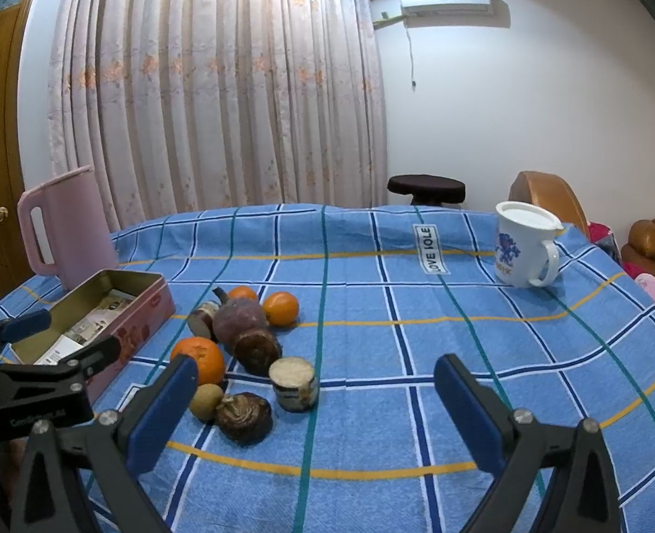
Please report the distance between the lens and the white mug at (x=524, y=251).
29.9 cm
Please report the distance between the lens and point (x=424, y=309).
29.4 cm
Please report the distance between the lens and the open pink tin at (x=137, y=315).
24.8 cm
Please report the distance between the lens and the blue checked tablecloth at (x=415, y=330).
26.4 cm
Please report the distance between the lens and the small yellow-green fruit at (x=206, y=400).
17.4 cm
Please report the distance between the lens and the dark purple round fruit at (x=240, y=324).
23.3 cm
